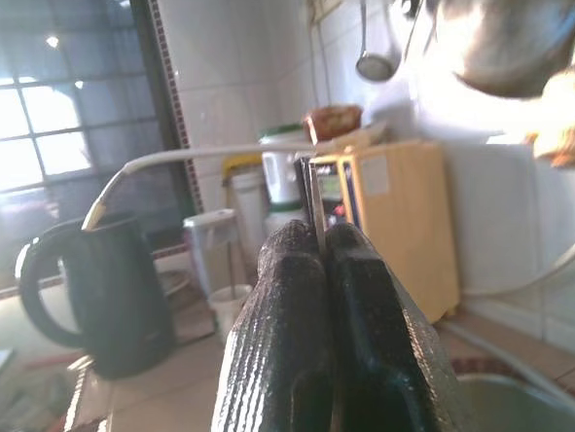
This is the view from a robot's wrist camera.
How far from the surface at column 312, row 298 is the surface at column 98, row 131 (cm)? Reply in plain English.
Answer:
distance from the surface at column 98, row 131 to the surface at column 312, row 298 is roughly 120.8 cm
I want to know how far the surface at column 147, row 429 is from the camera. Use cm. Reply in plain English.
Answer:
The camera is separated from the surface at column 147, row 429 by 50.1 cm.
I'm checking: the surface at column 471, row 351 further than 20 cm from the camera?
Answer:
Yes
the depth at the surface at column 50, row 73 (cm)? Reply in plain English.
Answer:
Seen from the camera, the surface at column 50, row 73 lies at a depth of 107.6 cm.
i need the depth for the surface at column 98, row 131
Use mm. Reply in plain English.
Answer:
The estimated depth of the surface at column 98, row 131 from the camera is 1116 mm.
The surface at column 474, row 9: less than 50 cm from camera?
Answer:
Yes
